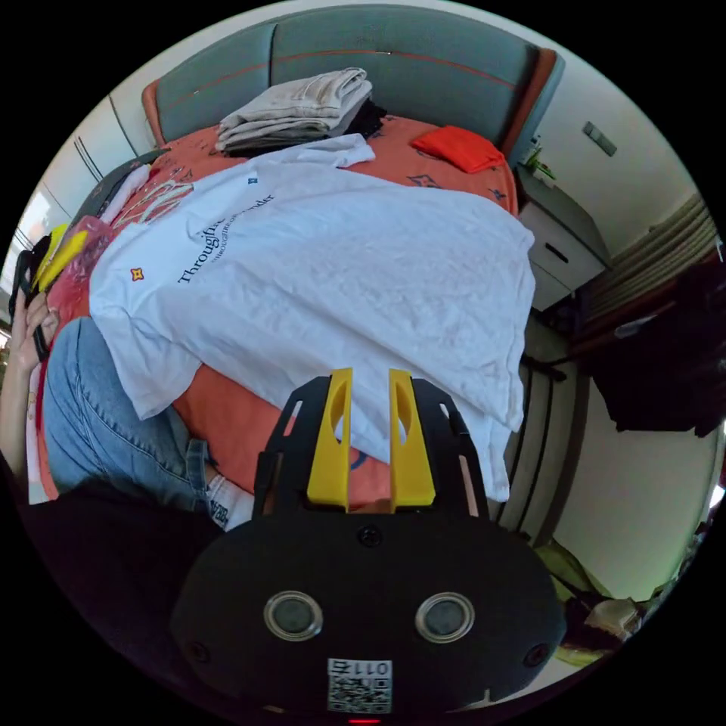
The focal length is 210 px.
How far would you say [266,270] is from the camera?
24.3 centimetres

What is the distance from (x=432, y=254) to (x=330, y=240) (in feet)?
0.47

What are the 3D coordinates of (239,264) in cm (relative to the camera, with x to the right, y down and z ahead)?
(-17.3, -14.7, 24.5)

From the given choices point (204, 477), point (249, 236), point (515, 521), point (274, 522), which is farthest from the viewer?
point (515, 521)

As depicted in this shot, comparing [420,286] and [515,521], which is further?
[515,521]

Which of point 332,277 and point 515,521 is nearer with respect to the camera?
point 332,277

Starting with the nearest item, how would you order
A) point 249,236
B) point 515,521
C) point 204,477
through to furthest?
point 204,477 < point 249,236 < point 515,521

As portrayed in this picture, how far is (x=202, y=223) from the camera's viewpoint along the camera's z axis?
26.6cm

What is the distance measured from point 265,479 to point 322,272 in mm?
244

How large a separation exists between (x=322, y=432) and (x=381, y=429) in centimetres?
15.2

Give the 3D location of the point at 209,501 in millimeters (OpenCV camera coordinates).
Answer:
(-185, 156, 186)

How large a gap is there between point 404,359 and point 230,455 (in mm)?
242

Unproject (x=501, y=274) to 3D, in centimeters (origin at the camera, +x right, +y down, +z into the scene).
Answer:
(20.9, -14.7, 26.9)

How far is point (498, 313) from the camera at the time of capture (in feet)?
0.84

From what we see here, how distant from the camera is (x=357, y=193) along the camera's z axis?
11.04 inches

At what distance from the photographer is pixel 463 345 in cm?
23.7

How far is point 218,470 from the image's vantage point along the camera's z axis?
8.80 inches

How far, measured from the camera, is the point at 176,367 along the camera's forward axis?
21.4 centimetres

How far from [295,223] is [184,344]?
0.758 ft

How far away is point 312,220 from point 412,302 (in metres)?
0.20

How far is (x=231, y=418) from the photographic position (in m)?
0.23

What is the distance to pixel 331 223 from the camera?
268mm
